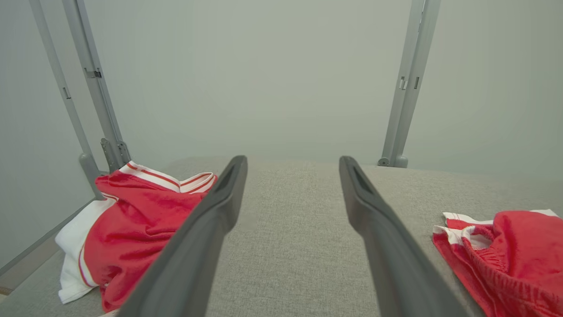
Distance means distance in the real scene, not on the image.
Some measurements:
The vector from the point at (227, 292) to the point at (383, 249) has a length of 21.4 centimetres.
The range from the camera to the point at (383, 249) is 6.8 centimetres.
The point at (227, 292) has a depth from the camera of 23.3 centimetres.
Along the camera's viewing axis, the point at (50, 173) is 65.9 centimetres out.
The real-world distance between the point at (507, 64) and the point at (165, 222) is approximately 88.1 centimetres.
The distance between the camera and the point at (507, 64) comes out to 58.8 centimetres.
